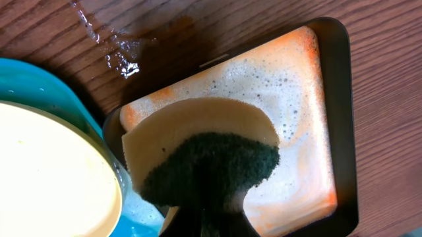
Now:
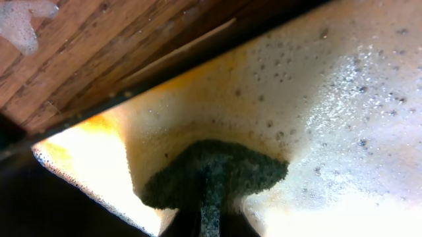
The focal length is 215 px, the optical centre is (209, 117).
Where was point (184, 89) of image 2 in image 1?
[201, 79]
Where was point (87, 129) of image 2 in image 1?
[145, 101]
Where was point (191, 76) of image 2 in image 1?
[205, 73]
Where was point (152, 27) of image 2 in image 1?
[193, 53]
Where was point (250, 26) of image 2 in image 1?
[227, 56]
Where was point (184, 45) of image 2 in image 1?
[204, 61]
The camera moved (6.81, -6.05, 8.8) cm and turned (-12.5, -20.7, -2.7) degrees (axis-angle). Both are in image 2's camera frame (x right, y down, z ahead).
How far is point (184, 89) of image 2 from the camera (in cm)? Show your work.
In image 1: (201, 79)
Lens distortion: small
With the camera's turn undone = (201, 79) rotated by (12.5, 20.7, 2.7) degrees = (287, 25)
Shift in x = 287 − 184 = 103 px
Pixels from centre = 287 − 209 = 78 px
Depth = (focal length × move right − pixels from centre × move ahead) ÷ shift = (215 × 6.81 − 78 × 8.8) ÷ 103 = (1464.15 − 686.4) ÷ 103 = 777.75 ÷ 103 = 7.6 cm
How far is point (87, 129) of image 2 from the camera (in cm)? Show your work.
In image 1: (145, 101)
Lens distortion: small
With the camera's turn undone = (145, 101) rotated by (12.5, 20.7, 2.7) degrees = (226, 52)
Shift in x = 226 − 87 = 139 px
Pixels from centre = 226 − 209 = 17 px
Depth = (focal length × move right − pixels from centre × move ahead) ÷ shift = (215 × 6.81 − 17 × 8.8) ÷ 139 = (1464.15 − 149.6) ÷ 139 = 1314.55 ÷ 139 = 9.5 cm
